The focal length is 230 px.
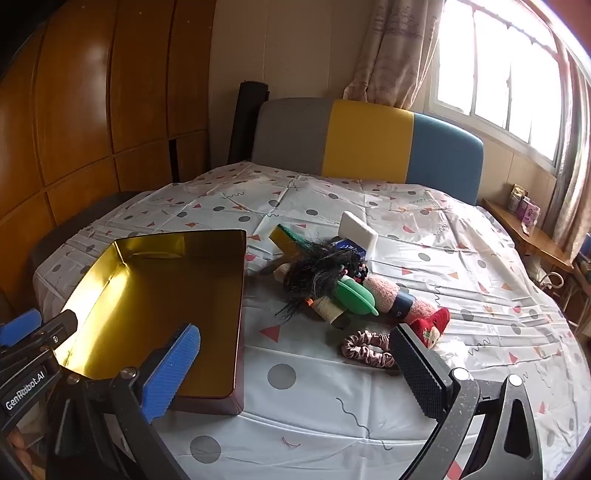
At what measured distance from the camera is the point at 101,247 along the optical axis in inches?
15.90

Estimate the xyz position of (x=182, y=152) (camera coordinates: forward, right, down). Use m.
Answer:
(1.165, -0.682, -0.648)

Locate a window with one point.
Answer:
[517, 74]

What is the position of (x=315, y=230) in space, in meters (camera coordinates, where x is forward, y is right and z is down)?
(0.487, 0.047, -0.059)

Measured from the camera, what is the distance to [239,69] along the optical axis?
1042 mm

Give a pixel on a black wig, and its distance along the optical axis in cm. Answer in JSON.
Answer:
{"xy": [318, 273], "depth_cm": 24.8}

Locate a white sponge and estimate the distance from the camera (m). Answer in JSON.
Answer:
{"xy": [358, 229], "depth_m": 0.409}

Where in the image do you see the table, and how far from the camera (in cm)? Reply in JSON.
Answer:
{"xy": [443, 259], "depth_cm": 43.7}

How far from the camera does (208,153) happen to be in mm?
1413

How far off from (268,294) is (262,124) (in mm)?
995

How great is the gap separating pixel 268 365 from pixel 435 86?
1481mm

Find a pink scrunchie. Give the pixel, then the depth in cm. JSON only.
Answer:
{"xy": [366, 349], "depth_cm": 24.3}

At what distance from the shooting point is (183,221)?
0.502m

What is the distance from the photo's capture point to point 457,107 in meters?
0.816

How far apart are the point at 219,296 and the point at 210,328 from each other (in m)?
0.057

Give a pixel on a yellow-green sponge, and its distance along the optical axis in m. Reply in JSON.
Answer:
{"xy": [284, 236], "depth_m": 0.346}

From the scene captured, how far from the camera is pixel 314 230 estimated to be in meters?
0.486

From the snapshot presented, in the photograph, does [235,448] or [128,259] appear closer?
[235,448]

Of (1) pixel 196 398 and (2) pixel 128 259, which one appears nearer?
(1) pixel 196 398

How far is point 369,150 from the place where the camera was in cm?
87.1

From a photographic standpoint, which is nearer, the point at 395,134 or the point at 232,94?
the point at 395,134

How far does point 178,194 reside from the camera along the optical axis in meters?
0.660

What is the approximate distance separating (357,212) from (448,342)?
0.441m
